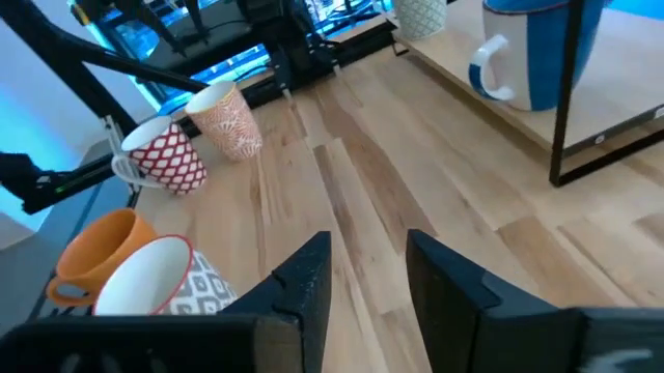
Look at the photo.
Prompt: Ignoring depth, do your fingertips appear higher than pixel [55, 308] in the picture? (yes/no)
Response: Yes.

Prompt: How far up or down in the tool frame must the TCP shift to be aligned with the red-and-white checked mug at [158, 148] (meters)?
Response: You'd move 0.057 m down.

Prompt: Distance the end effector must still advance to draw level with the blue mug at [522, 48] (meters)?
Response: 0.200 m from the fingertips.

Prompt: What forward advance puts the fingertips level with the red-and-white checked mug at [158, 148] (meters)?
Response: Around 0.355 m forward.

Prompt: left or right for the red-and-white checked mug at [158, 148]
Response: Hmm, left.

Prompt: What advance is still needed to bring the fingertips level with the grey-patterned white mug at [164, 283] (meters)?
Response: It's 0.153 m.

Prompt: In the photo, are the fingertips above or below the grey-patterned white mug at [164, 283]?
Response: In the photo, the fingertips are above the grey-patterned white mug at [164, 283].

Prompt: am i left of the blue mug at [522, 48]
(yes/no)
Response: Yes.

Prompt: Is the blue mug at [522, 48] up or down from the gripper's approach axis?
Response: Go up.

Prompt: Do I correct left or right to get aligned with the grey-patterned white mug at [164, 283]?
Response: My answer: left.

